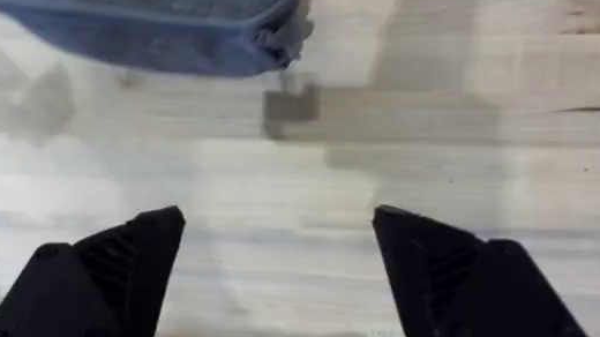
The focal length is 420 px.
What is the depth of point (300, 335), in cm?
47.4
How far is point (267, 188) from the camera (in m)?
0.413
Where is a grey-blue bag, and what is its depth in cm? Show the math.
Location: (210, 31)
Endpoints: (32, 31), (299, 31)
Apparent span = 299 − 32 = 267 px
Real span ≈ 20.5 cm
Depth = focal length × real span / apparent span = 420 × 20.5 / 267 = 32.2 cm
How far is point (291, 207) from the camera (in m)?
0.417
